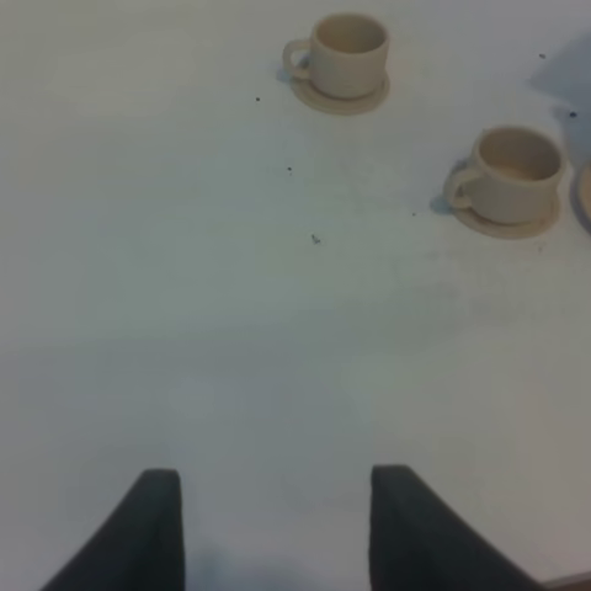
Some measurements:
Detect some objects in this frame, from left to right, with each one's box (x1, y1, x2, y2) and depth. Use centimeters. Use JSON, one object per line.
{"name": "beige cup", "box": [283, 14, 389, 100], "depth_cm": 56.4}
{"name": "beige saucer", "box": [291, 74, 390, 116], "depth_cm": 56.5}
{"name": "beige cup", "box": [444, 127, 564, 224], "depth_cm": 48.5}
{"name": "beige saucer", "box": [453, 197, 560, 239], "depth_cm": 48.0}

